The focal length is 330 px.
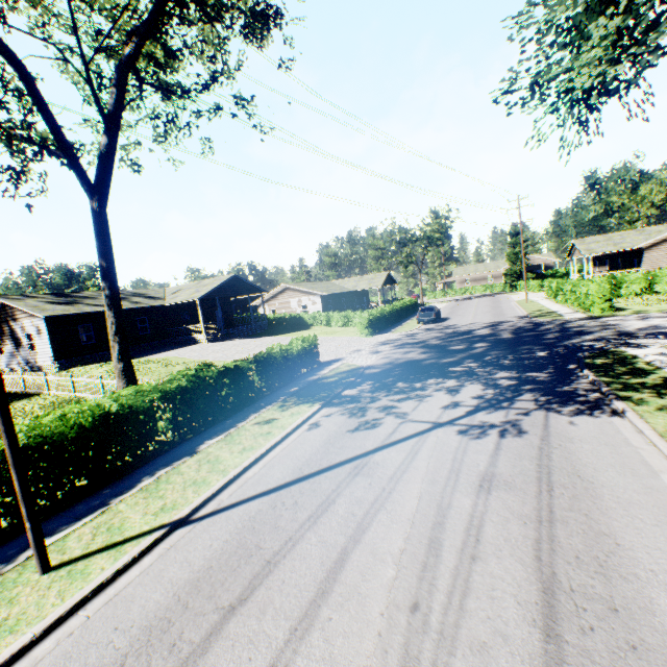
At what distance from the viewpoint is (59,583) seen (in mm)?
5383

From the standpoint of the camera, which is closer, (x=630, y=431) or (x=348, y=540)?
(x=348, y=540)

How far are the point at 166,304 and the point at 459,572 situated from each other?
33874 millimetres

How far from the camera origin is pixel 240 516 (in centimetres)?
661

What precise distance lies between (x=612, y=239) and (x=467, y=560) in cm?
5057

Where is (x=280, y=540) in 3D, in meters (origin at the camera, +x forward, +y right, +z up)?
(5.76, -0.91, -3.57)

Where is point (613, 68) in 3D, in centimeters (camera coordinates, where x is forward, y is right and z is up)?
(432, 362, 343)

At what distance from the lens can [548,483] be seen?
6230 millimetres

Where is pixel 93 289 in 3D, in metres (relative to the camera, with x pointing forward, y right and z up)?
(59.53, -42.88, 7.91)

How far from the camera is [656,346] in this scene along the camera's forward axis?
44.7 feet

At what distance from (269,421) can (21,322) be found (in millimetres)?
26758

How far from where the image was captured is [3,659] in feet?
13.9

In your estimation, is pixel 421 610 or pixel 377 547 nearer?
pixel 421 610

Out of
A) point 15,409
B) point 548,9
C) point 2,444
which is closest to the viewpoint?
point 548,9

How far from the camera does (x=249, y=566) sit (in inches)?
208

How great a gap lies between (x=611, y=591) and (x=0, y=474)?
421 inches

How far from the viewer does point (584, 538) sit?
4.88 metres

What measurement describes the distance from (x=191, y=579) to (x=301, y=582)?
1.80m

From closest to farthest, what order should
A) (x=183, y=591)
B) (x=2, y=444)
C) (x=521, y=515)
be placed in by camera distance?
(x=183, y=591) < (x=521, y=515) < (x=2, y=444)

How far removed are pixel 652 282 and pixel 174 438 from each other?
3958 cm

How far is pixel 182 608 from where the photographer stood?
185 inches

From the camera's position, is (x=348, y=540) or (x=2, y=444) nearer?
(x=348, y=540)

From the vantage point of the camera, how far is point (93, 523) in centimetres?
691
